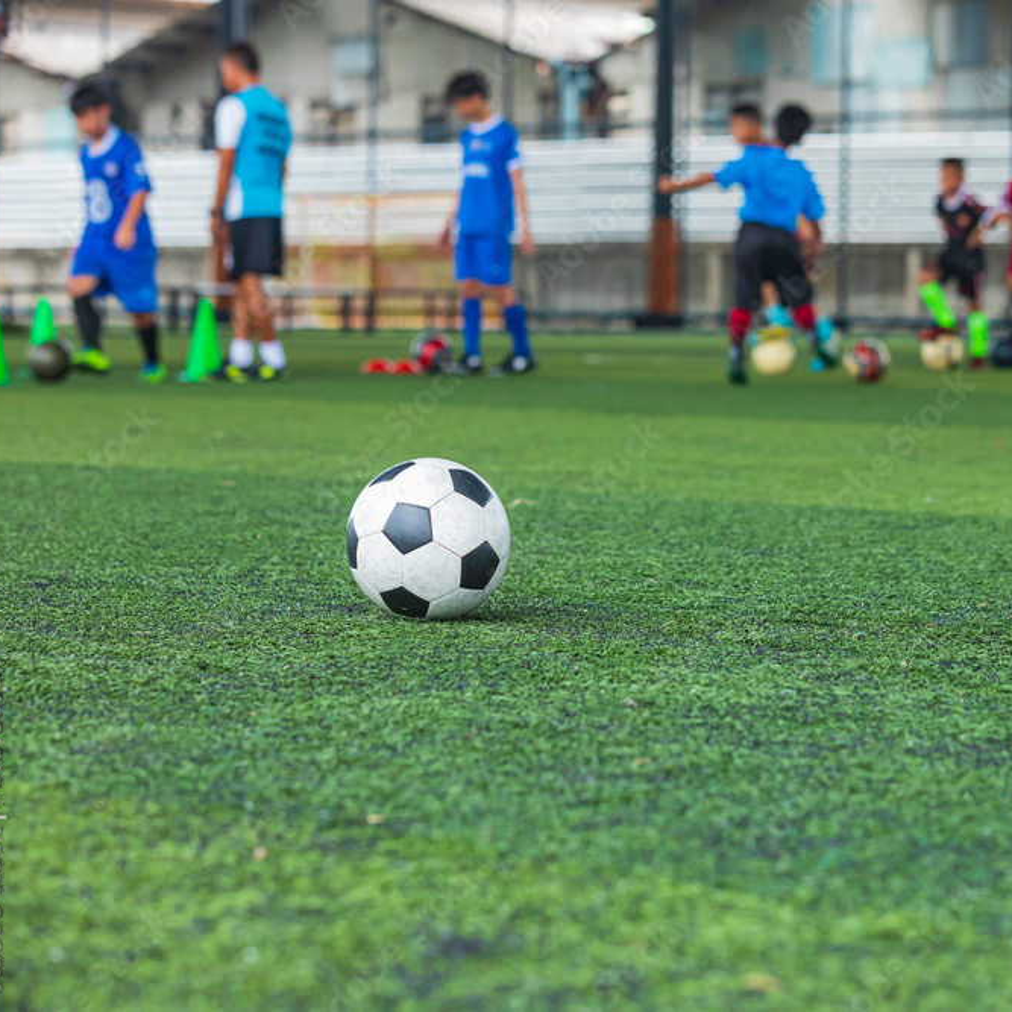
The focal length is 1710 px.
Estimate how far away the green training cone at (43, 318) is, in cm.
1088.3
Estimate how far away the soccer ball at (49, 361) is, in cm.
1108.6
